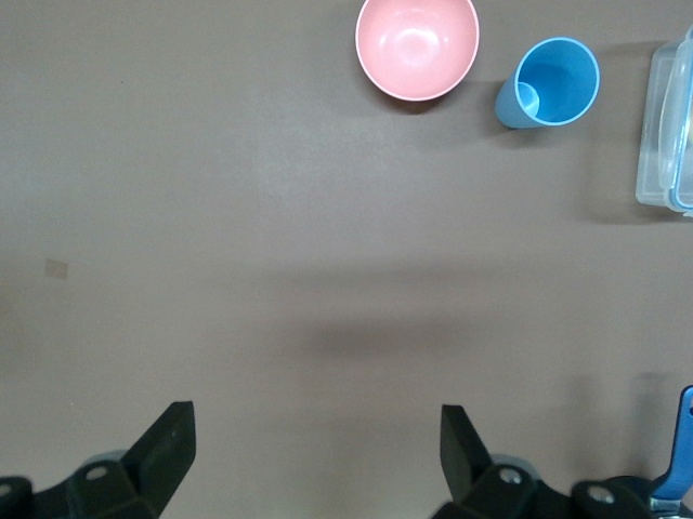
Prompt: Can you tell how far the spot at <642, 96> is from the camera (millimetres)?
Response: 511 millimetres.

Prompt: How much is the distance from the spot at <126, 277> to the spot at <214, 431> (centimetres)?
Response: 24.9 centimetres.

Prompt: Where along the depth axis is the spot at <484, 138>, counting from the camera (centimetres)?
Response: 52.3 centimetres.

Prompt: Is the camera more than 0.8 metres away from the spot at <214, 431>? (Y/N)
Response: N.

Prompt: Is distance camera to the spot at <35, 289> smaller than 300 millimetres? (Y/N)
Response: N.

